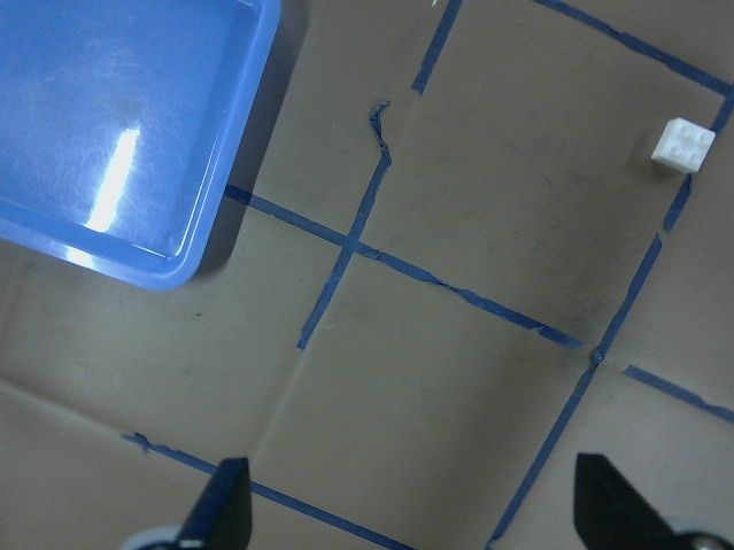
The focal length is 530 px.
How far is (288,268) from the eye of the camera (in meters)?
0.45

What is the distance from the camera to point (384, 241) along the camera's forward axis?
447 mm

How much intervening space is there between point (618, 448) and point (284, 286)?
0.33 metres

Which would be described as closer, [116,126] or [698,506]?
[116,126]

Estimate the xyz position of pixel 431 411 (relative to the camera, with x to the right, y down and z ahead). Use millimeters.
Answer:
(57, 121, 471)

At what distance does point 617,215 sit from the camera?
0.44m

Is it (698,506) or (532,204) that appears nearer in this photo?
(532,204)

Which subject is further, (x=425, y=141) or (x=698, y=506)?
(x=698, y=506)

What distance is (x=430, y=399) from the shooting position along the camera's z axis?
469mm

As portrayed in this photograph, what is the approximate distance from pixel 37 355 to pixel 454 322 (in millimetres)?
367

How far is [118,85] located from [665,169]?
0.45m

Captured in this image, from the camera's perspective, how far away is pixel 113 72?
428 mm

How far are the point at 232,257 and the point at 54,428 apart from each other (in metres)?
0.23

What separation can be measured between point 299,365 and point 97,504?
23.3 centimetres

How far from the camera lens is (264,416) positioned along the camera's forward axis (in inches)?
18.67

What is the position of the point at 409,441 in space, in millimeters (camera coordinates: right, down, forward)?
(38, 149, 476)

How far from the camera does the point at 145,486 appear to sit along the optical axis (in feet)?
1.60

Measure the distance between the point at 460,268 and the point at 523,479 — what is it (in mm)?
204

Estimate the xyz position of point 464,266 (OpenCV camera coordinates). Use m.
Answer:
(0.083, -0.007, 0.449)

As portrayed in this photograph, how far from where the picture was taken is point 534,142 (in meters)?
0.43

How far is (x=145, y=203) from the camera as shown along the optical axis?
445 mm
